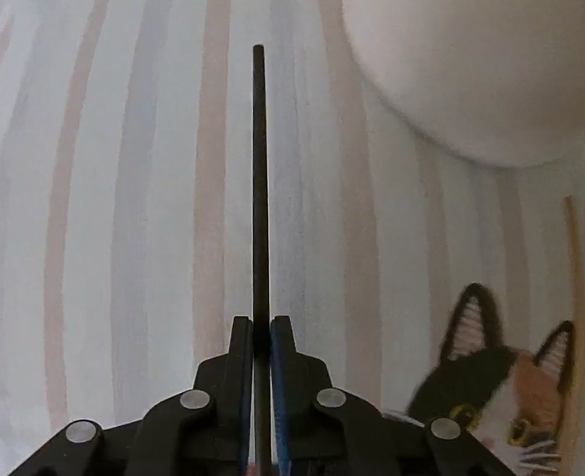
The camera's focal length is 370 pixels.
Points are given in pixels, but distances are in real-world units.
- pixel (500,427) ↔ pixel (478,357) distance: 34 millimetres
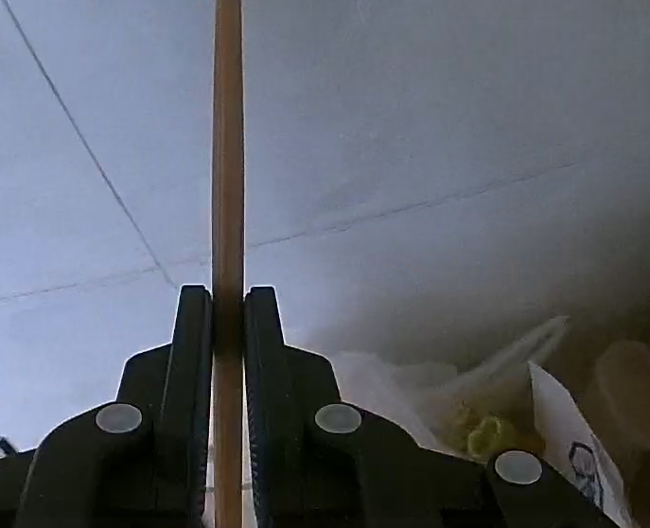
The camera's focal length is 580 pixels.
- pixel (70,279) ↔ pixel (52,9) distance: 145 millimetres
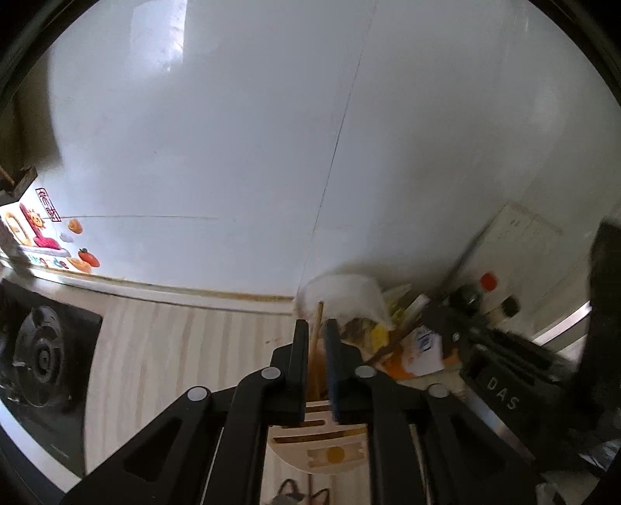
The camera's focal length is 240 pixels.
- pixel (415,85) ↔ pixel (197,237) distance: 295 millimetres
